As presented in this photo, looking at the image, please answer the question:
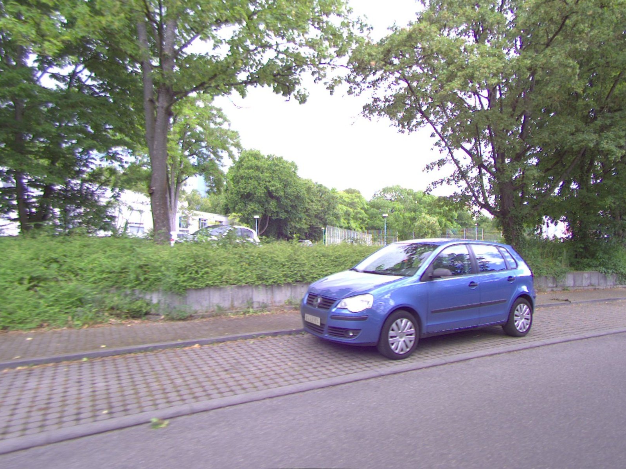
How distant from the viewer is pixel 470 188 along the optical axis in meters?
12.7

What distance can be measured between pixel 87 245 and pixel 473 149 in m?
11.5

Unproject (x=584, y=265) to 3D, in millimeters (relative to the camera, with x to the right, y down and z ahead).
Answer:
(8741, 948, 12376)

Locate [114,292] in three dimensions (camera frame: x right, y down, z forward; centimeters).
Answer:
(-337, 94, 651)

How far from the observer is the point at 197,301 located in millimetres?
6735

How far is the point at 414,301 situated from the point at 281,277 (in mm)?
3380

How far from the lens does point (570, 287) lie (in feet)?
36.6

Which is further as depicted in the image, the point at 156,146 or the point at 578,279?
the point at 578,279

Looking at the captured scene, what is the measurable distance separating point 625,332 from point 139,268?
8.15 metres

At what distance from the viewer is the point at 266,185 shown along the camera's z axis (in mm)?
59874

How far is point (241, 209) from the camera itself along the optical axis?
2215 inches

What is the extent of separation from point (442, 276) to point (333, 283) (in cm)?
147

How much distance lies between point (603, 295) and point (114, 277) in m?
11.4

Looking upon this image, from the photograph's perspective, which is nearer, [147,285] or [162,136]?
[147,285]

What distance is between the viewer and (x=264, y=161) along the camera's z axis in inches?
2320

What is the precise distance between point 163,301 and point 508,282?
5.50m

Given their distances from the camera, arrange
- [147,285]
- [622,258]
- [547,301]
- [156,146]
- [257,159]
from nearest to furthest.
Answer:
[147,285]
[547,301]
[156,146]
[622,258]
[257,159]

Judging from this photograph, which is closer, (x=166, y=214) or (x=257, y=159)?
(x=166, y=214)

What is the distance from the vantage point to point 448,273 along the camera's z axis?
16.8ft

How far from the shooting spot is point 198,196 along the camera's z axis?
1732 inches

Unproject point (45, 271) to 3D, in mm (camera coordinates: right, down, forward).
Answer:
(-4415, 581, 6343)

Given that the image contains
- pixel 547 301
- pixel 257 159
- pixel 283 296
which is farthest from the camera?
pixel 257 159

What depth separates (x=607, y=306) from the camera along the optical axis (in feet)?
27.4
